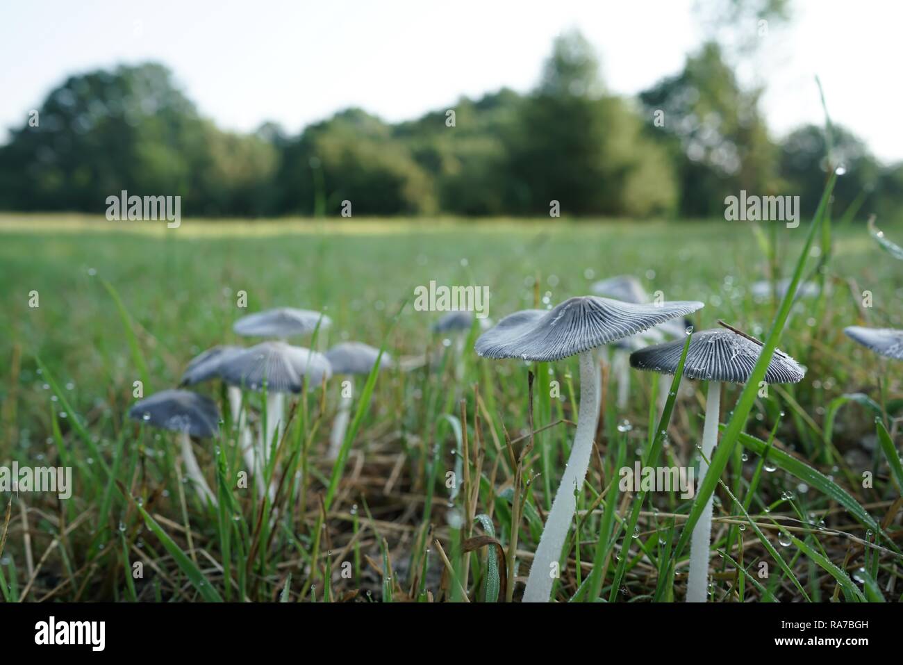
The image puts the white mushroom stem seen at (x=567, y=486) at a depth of 0.139 meters.
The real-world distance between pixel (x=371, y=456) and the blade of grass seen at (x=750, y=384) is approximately 0.159 meters.
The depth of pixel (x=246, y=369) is 0.217 meters.
